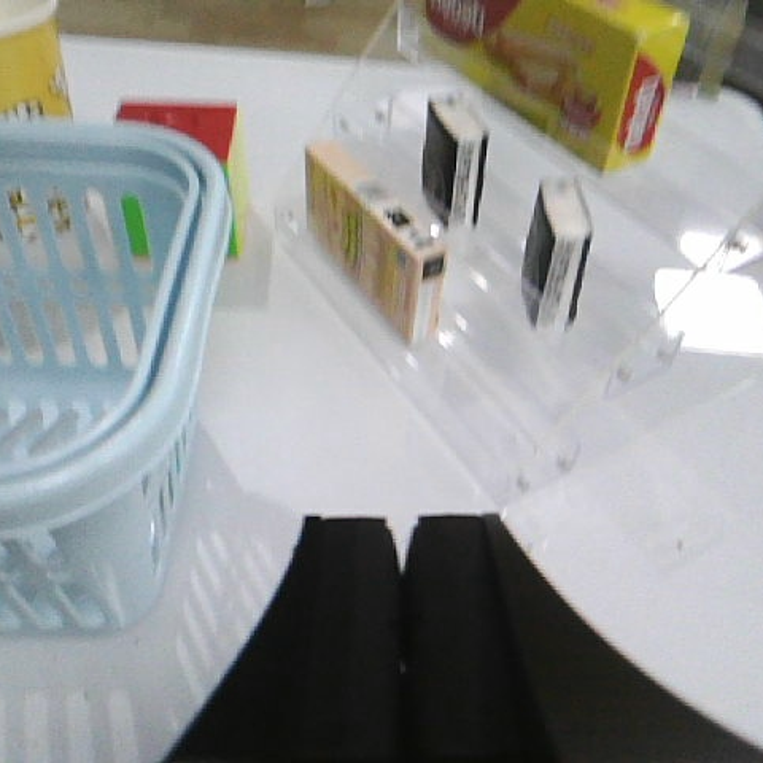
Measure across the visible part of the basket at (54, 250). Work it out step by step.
Physical size ≈ 24.8 cm
Edge pixels: (57, 124), (57, 631)
Size in pixels = 631 - 124 = 507 px
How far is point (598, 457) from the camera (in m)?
0.500
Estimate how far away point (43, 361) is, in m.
0.486
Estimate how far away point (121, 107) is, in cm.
59.2
